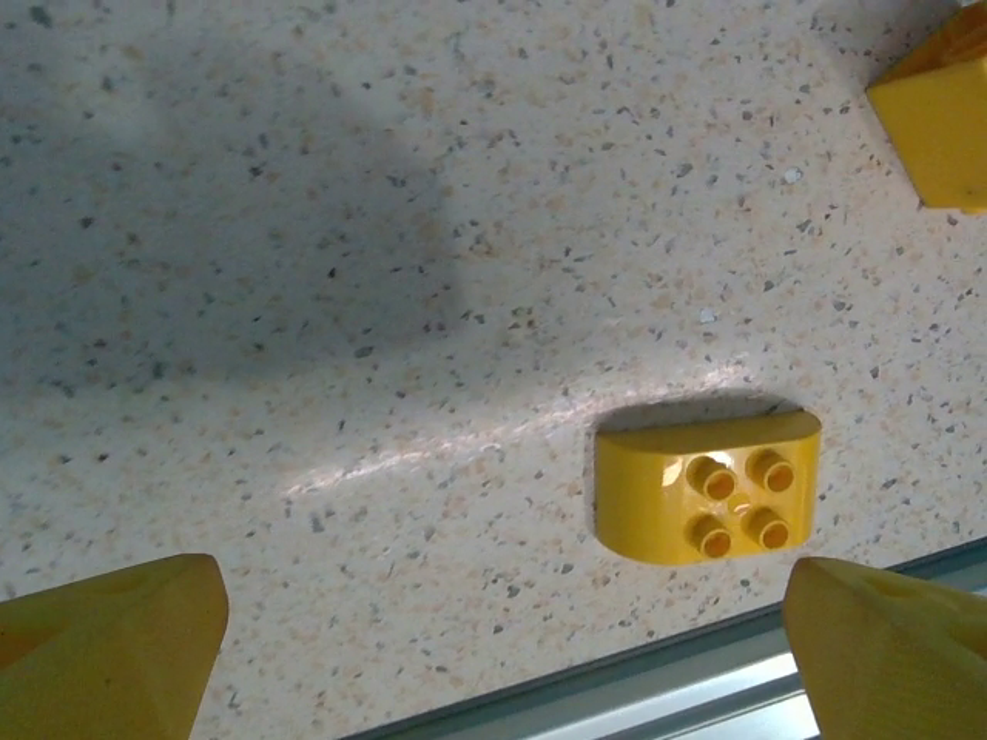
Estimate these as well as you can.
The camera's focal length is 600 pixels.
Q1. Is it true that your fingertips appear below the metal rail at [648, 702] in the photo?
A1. no

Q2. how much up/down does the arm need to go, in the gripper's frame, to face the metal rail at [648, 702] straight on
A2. 10.3 centimetres down

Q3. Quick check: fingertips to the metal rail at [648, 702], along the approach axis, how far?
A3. ~5.1 centimetres

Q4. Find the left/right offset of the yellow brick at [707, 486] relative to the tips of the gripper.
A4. 5.0 centimetres to the right

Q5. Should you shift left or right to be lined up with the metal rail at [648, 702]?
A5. right

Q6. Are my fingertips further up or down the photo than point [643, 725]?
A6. up

